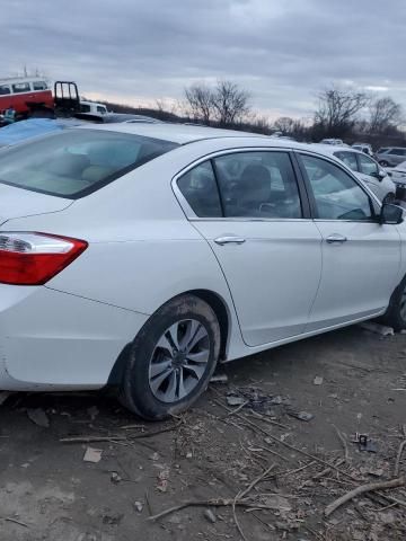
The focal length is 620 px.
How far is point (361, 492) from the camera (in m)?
3.008
